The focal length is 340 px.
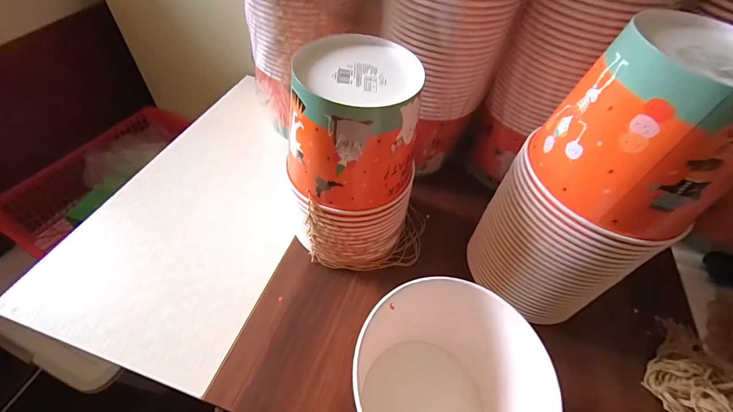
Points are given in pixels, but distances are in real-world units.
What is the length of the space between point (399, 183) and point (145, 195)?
40.0 centimetres

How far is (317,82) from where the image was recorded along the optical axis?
33.4cm

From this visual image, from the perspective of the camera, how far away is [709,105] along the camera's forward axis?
0.725 ft

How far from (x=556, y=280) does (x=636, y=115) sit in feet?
0.615

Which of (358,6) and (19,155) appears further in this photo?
(19,155)

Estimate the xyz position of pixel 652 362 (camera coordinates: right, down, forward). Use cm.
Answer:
(35.3, 19.3, 42.0)

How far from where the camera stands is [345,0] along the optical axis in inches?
17.87

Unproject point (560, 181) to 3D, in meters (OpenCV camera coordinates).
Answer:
(0.178, -0.022, 0.313)

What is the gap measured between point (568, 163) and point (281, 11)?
39.1 centimetres

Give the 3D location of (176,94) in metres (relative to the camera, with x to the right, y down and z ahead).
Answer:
(-0.618, -0.363, 1.108)

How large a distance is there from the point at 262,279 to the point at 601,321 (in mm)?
447

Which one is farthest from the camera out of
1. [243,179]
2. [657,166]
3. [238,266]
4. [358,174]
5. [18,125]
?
[18,125]

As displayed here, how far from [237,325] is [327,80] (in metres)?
0.301

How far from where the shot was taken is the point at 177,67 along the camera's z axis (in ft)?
3.548

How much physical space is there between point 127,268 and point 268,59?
35.1cm

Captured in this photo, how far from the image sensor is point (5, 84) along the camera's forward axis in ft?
2.548

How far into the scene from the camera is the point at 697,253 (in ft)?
1.719

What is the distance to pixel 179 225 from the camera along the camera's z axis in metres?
0.499

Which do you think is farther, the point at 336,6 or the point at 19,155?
the point at 19,155

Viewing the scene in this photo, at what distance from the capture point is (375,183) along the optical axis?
373 millimetres

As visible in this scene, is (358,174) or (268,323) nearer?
(358,174)

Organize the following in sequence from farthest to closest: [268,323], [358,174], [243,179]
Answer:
[243,179] > [268,323] > [358,174]

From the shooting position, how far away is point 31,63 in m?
0.830
